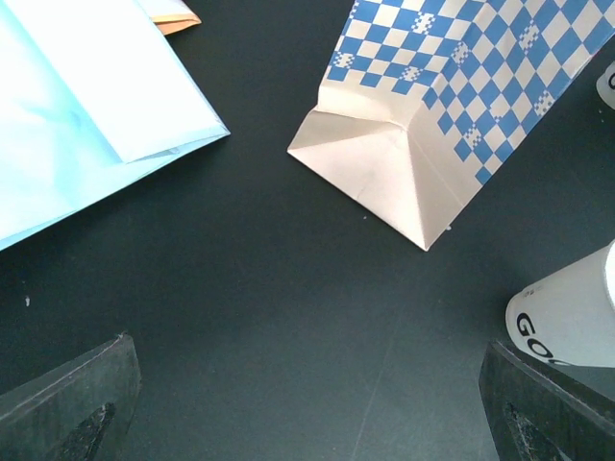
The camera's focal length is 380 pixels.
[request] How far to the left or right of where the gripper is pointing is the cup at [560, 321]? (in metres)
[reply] Right 0.170 m.
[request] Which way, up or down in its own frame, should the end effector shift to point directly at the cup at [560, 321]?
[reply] Down.
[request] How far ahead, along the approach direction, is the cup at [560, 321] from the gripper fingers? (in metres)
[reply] 0.135 m.
